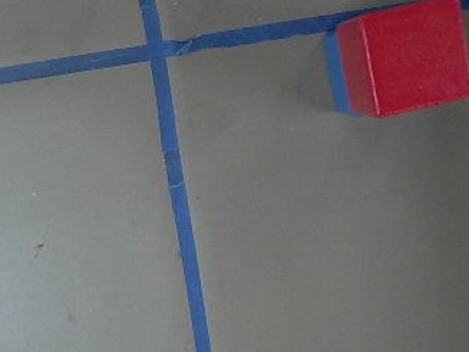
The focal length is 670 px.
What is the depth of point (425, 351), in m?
0.452
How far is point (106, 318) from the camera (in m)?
0.443
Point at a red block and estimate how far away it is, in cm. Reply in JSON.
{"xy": [405, 55], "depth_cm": 32.4}
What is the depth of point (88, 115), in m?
0.417
